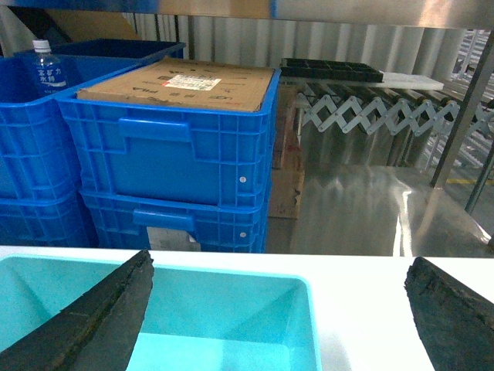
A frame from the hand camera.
In 3D, how far are the fingertips from the blue box located at (213, 320), in cm? Leave out the unit. 27.5
